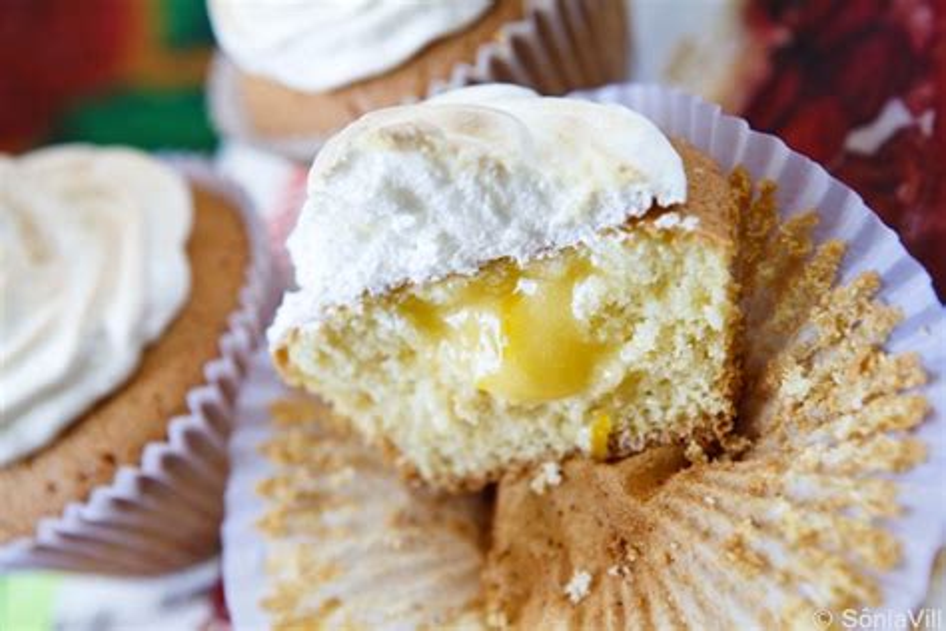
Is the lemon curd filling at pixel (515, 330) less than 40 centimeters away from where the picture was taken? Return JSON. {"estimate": true}
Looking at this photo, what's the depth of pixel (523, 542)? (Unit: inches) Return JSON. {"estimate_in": 10.5}
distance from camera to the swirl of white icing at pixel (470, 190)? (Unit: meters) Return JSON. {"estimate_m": 0.240}
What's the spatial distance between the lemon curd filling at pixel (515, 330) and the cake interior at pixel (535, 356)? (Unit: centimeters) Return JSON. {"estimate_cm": 0.5}
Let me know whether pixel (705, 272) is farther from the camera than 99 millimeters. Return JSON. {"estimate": true}
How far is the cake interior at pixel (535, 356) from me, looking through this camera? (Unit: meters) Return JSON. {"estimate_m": 0.250}
